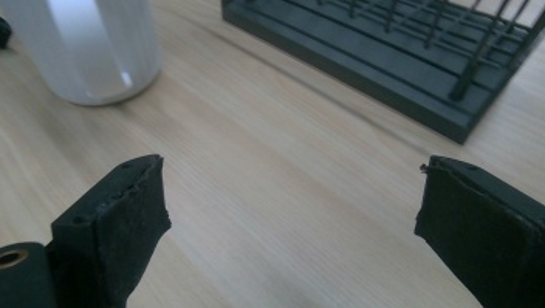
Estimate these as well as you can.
[request] Depth comparison between point x=409, y=126 and point x=205, y=302: which is farther?
[reply] point x=409, y=126
[request] How far is point x=106, y=152 away from point x=497, y=217? (Unit: m)
[reply] approx. 0.202m
[request] Measure how far point x=127, y=53 and point x=409, y=126 are from each other. (Unit: m)
[reply] approx. 0.191m
